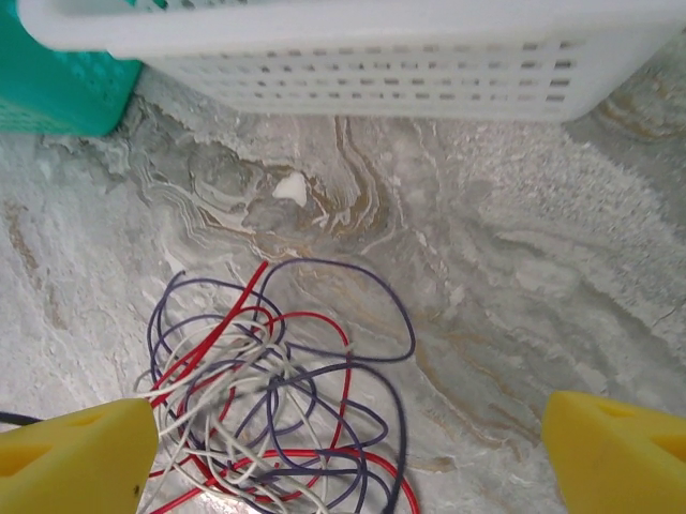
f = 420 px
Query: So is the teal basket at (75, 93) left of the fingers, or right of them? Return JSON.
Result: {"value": "left"}
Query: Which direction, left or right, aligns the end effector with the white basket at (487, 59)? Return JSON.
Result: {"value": "right"}
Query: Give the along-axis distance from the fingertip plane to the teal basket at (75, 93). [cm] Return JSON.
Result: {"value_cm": 19.2}
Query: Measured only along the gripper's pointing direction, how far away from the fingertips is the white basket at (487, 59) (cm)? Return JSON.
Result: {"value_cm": 8.7}
